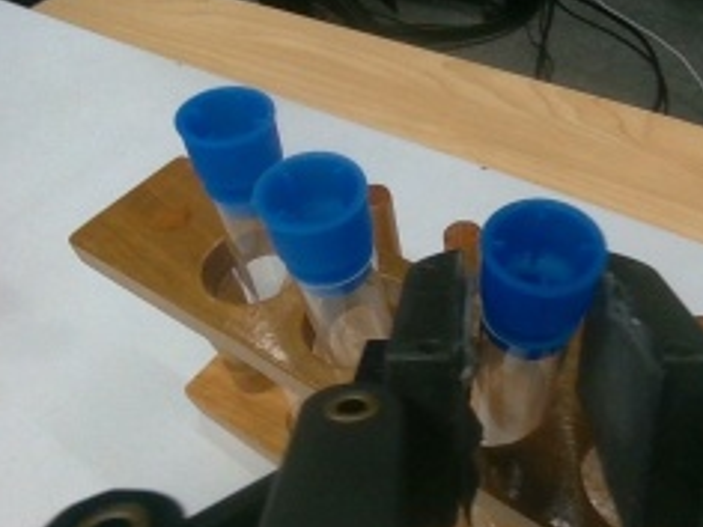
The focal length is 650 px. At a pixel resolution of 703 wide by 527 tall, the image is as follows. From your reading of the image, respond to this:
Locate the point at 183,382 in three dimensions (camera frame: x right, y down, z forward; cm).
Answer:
(-5.7, 4.1, 23.6)

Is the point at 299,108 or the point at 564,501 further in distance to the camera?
the point at 299,108

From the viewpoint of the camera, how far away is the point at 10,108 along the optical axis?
384 millimetres

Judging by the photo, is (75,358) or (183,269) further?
(75,358)

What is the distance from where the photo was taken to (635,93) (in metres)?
1.30

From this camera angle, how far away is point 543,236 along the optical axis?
7.2 centimetres

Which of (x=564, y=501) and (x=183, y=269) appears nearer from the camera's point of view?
(x=564, y=501)

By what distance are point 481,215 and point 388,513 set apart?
21.9cm

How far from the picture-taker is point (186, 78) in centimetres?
37.5

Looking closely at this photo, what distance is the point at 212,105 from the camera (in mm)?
116

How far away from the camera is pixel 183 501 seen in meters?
0.21

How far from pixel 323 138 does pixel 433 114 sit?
68 millimetres

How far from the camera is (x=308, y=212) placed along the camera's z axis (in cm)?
9.9

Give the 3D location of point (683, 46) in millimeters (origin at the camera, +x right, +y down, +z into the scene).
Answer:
(758, -501, 1384)

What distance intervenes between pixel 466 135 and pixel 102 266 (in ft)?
0.71

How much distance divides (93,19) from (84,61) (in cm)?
9.9

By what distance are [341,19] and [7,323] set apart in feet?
4.37

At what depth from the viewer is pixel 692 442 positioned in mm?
66

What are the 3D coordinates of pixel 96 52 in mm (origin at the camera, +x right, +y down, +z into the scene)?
(-147, -124, 411)

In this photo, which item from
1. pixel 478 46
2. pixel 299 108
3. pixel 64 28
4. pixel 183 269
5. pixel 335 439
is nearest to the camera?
pixel 335 439

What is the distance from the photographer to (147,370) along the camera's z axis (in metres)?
0.24

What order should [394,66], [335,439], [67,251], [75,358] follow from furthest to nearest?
1. [394,66]
2. [67,251]
3. [75,358]
4. [335,439]

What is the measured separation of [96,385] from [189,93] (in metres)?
0.18
